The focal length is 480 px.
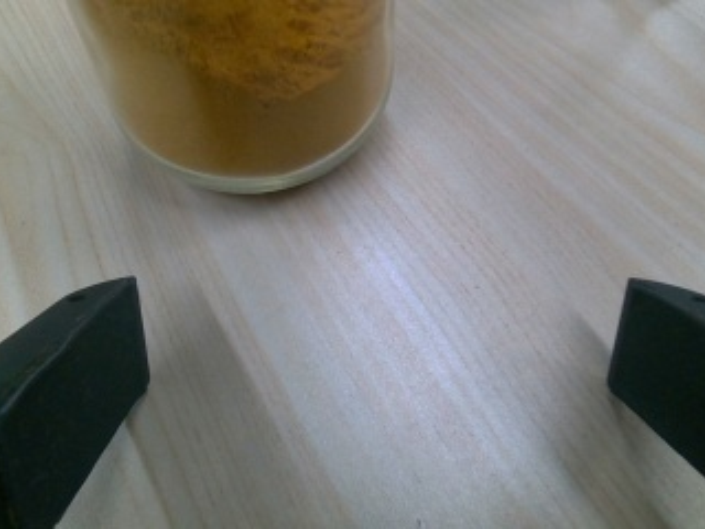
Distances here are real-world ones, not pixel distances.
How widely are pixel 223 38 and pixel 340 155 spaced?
0.05 m

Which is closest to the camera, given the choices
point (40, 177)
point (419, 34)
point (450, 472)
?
point (450, 472)

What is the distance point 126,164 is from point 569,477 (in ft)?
0.53

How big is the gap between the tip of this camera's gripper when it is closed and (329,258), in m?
0.04

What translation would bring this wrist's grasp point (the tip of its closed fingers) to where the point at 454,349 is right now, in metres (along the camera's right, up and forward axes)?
(0.024, -0.017, 0.021)

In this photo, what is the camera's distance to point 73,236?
14.5cm

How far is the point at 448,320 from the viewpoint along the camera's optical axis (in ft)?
0.45

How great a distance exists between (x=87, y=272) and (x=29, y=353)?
8.3 centimetres

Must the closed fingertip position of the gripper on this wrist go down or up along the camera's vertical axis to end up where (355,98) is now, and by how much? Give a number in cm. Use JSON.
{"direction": "up", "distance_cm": 5.5}

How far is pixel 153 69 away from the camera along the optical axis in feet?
0.37

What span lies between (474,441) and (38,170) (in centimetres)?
16.0

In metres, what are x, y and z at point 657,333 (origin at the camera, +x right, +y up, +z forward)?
(0.053, -0.012, 0.084)

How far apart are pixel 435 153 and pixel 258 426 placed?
105 mm

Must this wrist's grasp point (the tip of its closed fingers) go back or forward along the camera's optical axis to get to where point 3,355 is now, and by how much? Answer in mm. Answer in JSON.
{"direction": "back", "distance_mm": 49}

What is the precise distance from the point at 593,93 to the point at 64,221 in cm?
19.0

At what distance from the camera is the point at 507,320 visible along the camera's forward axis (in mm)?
138

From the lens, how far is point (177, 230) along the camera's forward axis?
148 millimetres

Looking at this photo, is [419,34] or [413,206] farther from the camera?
[419,34]

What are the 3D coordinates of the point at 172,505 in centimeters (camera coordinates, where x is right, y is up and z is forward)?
(-4.3, -5.8, 11.2)

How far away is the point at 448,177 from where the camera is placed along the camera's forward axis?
0.16 metres

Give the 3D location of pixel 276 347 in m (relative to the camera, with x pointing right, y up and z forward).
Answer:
(-0.021, -0.023, 0.132)

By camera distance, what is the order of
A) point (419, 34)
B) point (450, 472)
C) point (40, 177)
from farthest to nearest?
point (419, 34)
point (40, 177)
point (450, 472)

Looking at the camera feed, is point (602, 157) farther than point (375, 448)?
Yes

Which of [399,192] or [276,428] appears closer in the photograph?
[276,428]

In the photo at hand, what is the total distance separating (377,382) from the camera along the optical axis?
129mm

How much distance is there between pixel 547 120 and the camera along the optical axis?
0.17 m

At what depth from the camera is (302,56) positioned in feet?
0.38
